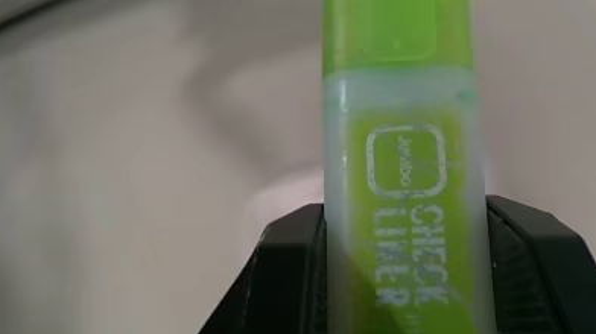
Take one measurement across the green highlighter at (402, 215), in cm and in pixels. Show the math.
Real size: about 2.3 cm
Edge pixels: (326, 216), (484, 215)
Size in the image = sqrt((484 - 326)^2 + (216 - 215)^2) = 158 px
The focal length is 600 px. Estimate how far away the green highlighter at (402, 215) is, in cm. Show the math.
Depth = focal length * real size / size in the image = 600 * 2.3 / 158 = 8.7 cm
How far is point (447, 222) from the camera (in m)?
0.09
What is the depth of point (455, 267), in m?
0.08
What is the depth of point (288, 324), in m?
0.07
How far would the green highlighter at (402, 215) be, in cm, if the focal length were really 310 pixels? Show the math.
Depth = focal length * real size / size in the image = 310 * 2.3 / 158 = 4.5 cm
